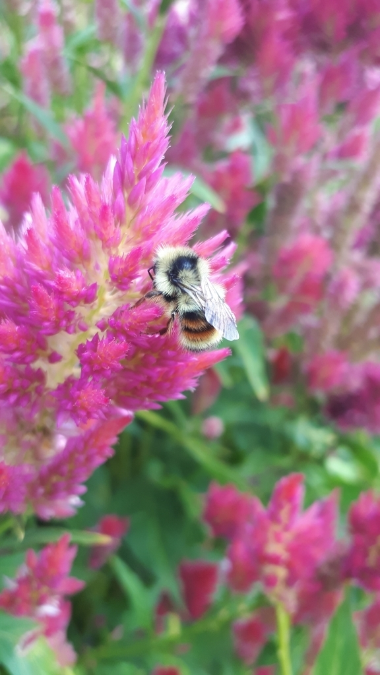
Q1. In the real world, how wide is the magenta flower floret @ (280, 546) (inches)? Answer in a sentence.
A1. In reality, the magenta flower floret @ (280, 546) is 0.9 in wide.

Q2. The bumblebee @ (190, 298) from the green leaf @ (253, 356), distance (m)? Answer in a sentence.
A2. The bumblebee @ (190, 298) and the green leaf @ (253, 356) sit about 0.035 m from each other.

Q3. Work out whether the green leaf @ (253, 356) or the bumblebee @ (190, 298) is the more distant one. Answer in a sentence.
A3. As for the green leaf @ (253, 356) and the bumblebee @ (190, 298), the farther away is the green leaf.

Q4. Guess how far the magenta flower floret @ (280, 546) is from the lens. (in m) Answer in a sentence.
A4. Seen from the camera, the magenta flower floret @ (280, 546) lies at a depth of 0.105 m.

